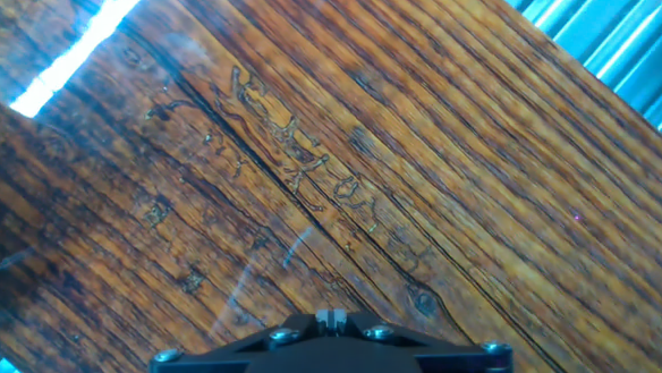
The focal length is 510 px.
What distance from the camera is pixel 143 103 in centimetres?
52.6

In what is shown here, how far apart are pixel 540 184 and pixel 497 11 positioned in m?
0.18

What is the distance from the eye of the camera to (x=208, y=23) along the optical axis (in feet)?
1.72

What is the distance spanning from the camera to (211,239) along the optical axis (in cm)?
52.3

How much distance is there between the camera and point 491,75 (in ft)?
1.68

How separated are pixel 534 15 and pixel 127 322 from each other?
0.52 meters

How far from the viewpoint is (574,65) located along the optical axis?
511 millimetres

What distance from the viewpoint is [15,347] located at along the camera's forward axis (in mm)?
530

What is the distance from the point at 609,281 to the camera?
508 millimetres

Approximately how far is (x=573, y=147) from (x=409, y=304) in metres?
0.23

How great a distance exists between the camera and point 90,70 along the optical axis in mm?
528

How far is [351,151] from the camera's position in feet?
1.70

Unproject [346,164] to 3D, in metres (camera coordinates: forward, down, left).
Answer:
(0.519, -0.022, -0.016)

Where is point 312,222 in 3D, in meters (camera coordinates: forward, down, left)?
(0.519, 0.037, 0.019)

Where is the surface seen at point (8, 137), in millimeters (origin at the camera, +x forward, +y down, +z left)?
(531, -50, 329)

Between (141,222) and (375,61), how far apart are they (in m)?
0.29

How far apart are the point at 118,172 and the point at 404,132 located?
293mm

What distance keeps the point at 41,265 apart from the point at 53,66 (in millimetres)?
203
